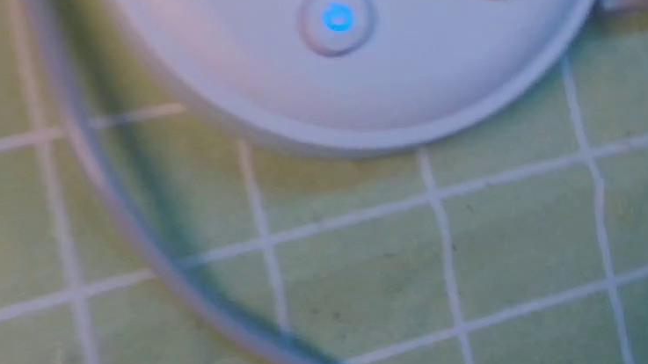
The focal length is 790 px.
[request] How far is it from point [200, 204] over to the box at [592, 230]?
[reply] not found
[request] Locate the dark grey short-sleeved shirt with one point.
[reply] not in this picture
[request] Locate a blue light and estimate the distance from the camera (millimetres).
[reply] [336, 19], 191 millimetres
[request] Please give distance of point [137, 297] from point [498, 39].
[reply] 112 millimetres
[request] What distance is there between point [55, 221] and point [270, 162]?
[reply] 57 millimetres
